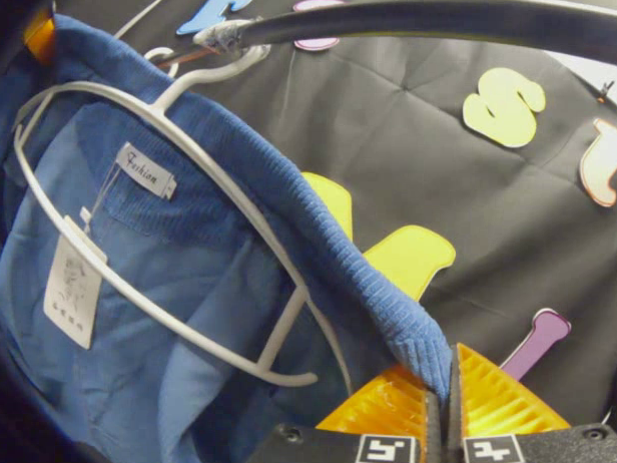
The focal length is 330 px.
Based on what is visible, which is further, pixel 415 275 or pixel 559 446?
pixel 415 275

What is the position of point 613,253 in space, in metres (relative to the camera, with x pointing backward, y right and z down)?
(-0.540, 0.755, 0.076)

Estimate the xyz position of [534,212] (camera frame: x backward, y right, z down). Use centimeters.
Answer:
(-56.4, 47.8, -4.4)

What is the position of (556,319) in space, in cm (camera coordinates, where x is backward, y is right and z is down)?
(-54.5, 53.9, 24.5)

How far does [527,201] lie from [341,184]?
40.4 cm

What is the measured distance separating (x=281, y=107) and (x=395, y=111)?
0.234m

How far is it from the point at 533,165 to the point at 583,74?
472 millimetres

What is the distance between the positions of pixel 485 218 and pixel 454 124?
24.0cm

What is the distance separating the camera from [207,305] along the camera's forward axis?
0.558 feet

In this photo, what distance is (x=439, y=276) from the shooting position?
0.568 metres

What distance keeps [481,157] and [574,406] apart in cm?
79.6

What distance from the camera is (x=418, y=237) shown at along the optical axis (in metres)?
0.564

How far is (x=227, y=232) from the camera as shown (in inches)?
6.71

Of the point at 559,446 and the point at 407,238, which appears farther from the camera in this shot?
the point at 407,238

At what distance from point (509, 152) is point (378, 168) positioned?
0.305 meters

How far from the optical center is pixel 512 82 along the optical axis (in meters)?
0.594

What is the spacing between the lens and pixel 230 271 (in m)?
0.170

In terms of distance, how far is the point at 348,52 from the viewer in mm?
623

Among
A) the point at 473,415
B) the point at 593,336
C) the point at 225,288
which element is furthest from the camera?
the point at 593,336

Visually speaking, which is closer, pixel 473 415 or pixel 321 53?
pixel 473 415

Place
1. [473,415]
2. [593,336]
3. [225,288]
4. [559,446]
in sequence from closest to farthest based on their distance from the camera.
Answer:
1. [559,446]
2. [473,415]
3. [225,288]
4. [593,336]

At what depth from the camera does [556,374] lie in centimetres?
53.4

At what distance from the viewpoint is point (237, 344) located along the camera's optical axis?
6.66 inches
